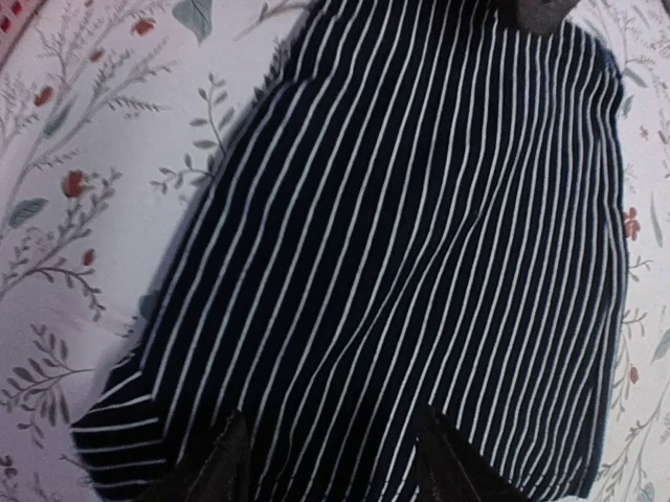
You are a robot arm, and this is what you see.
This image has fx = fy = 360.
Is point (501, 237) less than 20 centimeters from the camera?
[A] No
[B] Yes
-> B
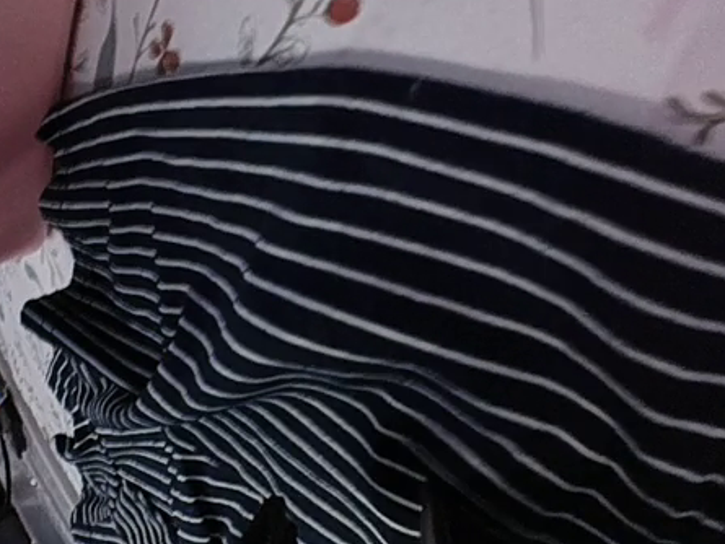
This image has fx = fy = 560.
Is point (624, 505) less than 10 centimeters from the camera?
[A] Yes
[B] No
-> A
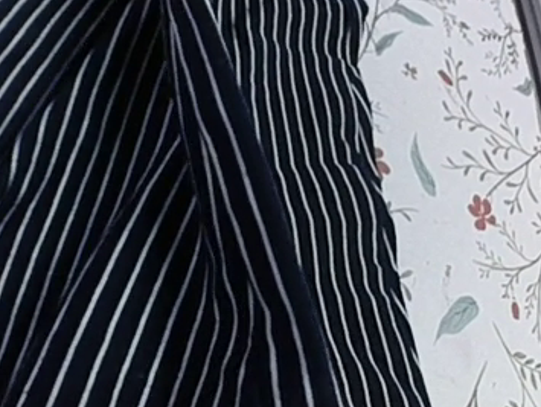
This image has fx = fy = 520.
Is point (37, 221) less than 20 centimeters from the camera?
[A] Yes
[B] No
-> A
